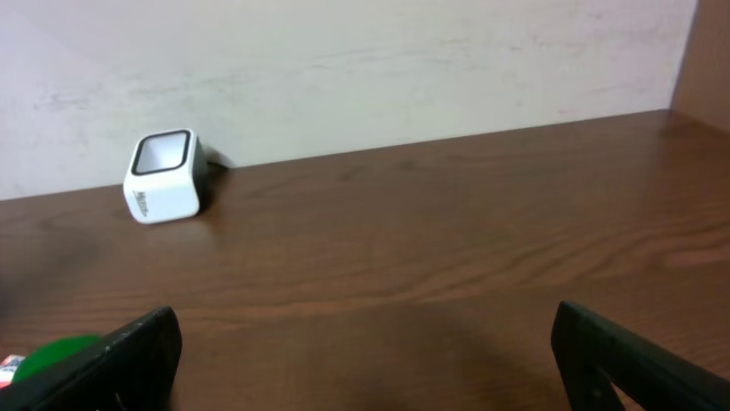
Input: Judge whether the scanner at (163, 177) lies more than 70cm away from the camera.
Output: No.
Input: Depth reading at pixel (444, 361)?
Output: 27.1cm.
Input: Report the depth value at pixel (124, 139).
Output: 58.7cm.
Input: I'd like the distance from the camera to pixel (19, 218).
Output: 56.4cm.
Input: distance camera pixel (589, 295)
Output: 30.6cm.
